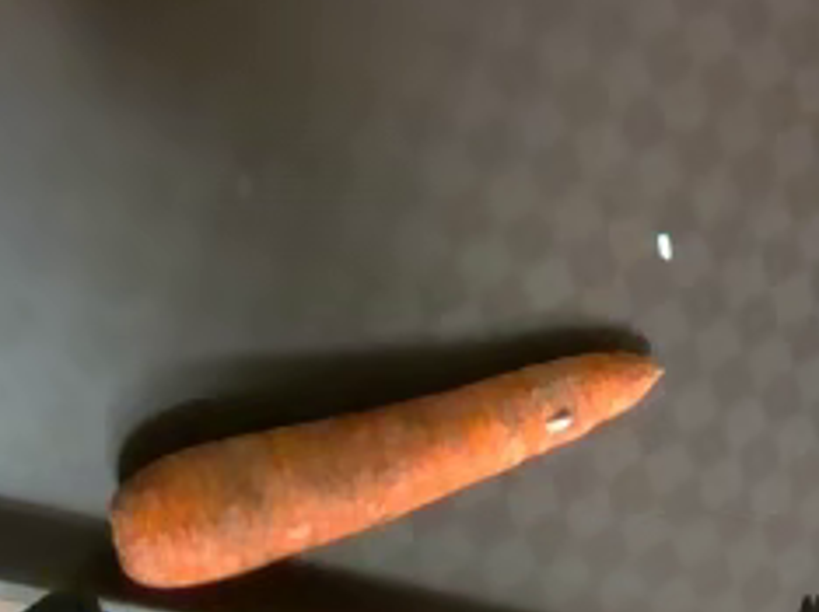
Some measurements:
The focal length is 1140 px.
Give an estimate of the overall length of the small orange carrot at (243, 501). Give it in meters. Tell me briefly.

At full length, the small orange carrot at (243, 501) measures close to 0.116 m.

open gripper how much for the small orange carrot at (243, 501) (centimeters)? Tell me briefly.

The width across the small orange carrot at (243, 501) works out to 2.3 cm.

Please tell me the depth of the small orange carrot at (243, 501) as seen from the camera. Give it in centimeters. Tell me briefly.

In camera coordinates, the small orange carrot at (243, 501) has a depth of 23.1 cm.

